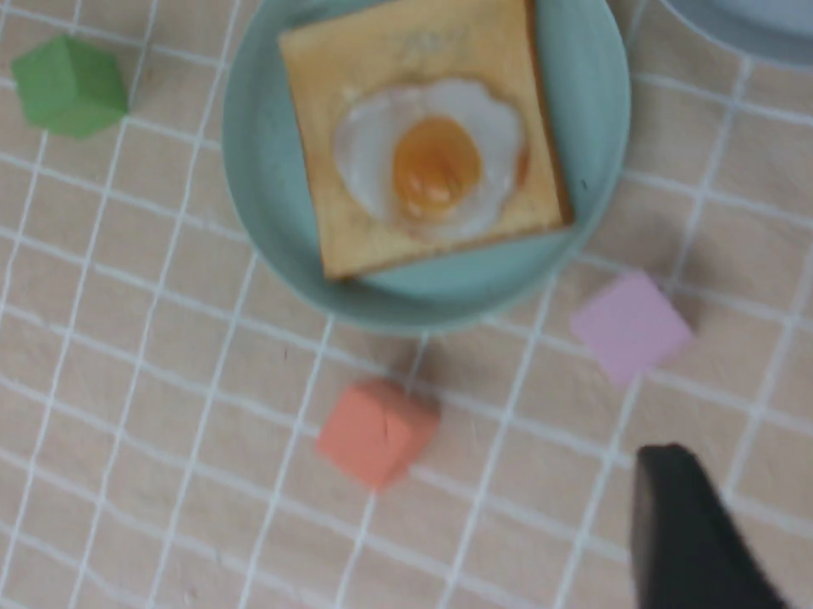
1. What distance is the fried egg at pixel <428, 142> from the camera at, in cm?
32.1 cm
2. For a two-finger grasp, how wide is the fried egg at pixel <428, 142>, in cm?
8.3 cm
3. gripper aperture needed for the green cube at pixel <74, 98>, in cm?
4.9 cm
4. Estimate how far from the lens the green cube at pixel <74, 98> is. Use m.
0.370 m
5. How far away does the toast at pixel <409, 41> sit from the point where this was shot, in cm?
33.2 cm
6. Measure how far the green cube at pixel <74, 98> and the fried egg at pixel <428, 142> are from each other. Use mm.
181 mm
